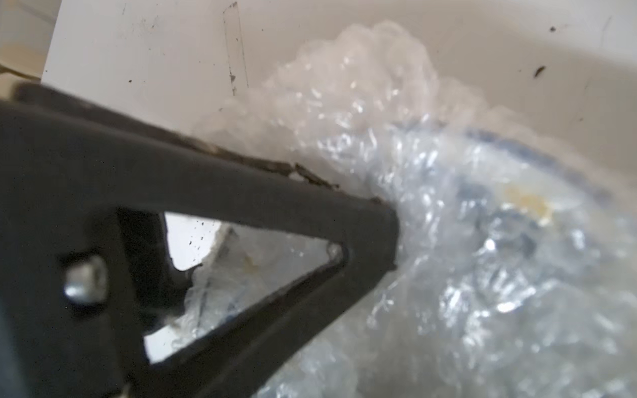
- Camera-to-surface at <212, 83> range? Use a full sentence.
- The range from the camera to the surface at <212, 83> is 200 mm.
- Compared with the surface at <215, 23>, is the surface at <604, 152> closer to the camera?
- yes
- Estimate depth: the surface at <582, 25>. Use a full sentence.
- The camera is separated from the surface at <582, 25> by 108 mm.
- Depth estimate for the surface at <430, 11>, please. Use a full sentence.
- The camera sees the surface at <430, 11> at a depth of 134 mm.
